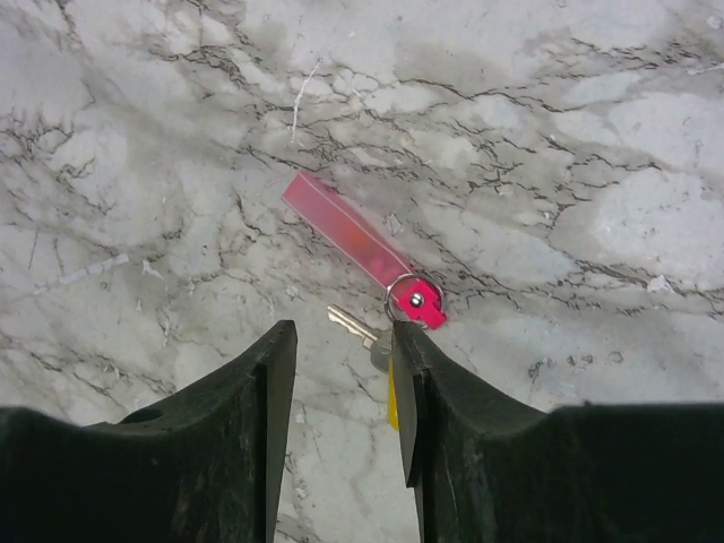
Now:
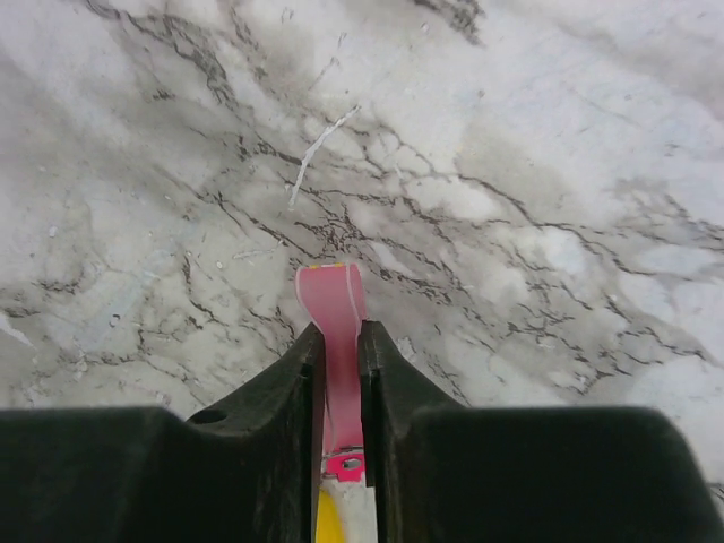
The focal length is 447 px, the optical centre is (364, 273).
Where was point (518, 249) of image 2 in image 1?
[459, 121]
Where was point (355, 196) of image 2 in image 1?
[332, 119]
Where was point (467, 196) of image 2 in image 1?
[409, 93]
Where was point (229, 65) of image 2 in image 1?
[239, 62]
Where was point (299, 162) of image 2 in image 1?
[292, 109]
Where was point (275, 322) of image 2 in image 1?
[300, 225]
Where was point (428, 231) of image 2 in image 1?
[387, 128]
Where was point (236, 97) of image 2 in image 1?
[247, 81]
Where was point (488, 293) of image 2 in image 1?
[445, 162]
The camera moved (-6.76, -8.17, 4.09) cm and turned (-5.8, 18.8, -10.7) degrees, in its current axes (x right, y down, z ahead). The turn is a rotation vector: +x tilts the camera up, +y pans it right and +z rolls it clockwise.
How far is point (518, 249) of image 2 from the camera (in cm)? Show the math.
In image 1: (459, 121)
Lens distortion: small
With the camera's turn undone = (459, 121) rotated by (5.8, -18.8, 10.7) degrees = (343, 80)
Shift in x = 343 - 518 = -175 px
Pixels from centre = 343 - 364 = -21 px
Depth = (focal length * move right - pixels from centre * move ahead) / shift = (447 * (-6.76) - (-21) * 4.09) / (-175) = (-3021.72 - (-85.89)) / (-175) = -2935.83 / (-175) = 16.8 cm
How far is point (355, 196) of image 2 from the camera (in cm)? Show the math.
In image 1: (332, 119)
Lens distortion: small
With the camera's turn undone = (332, 119) rotated by (5.8, -18.8, 10.7) degrees = (210, 34)
Shift in y = 34 - 196 = -162 px
Pixels from centre = 34 - 273 = -239 px
Depth = (focal length * move down - pixels from centre * move ahead) / shift = (447 * (-8.17) - (-239) * 4.09) / (-162) = (-3651.99 - (-977.51)) / (-162) = -2674.48 / (-162) = 16.5 cm
